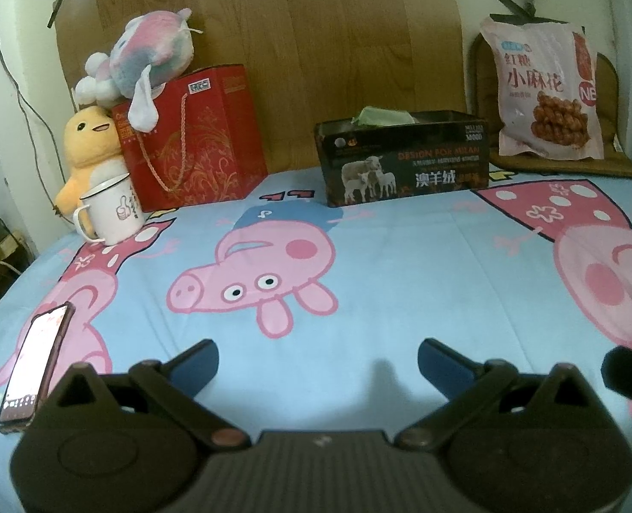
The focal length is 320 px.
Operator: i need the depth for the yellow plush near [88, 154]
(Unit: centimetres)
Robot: The distance between the lens and the yellow plush near [88, 154] is 38.8 cm.
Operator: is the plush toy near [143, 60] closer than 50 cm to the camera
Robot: Yes.
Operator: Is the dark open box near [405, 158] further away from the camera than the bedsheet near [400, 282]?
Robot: Yes.
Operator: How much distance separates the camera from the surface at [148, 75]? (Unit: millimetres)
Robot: The distance between the lens and the surface at [148, 75] is 337 mm.
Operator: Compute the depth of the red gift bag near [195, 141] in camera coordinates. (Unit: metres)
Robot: The estimated depth of the red gift bag near [195, 141] from the camera is 0.405 m.
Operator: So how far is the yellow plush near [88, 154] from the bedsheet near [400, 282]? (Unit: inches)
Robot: Measured in 3D, the distance from the yellow plush near [88, 154] to the bedsheet near [400, 282] is 19.0 in.
